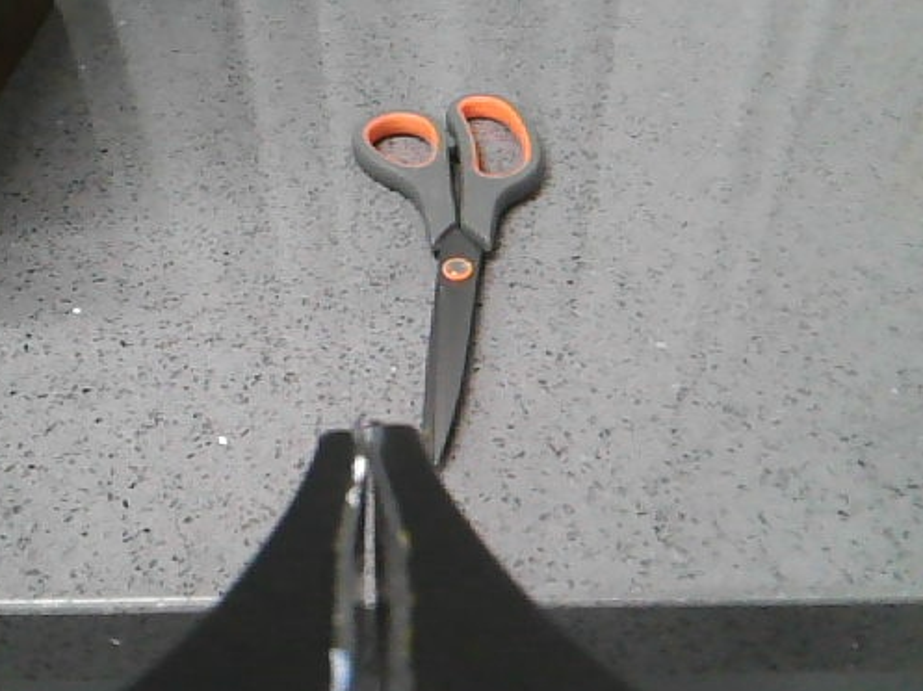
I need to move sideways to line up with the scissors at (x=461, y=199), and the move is 39 millimetres to the right.
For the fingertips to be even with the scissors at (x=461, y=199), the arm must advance 236 millimetres.
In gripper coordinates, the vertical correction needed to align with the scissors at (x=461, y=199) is 35 millimetres down.
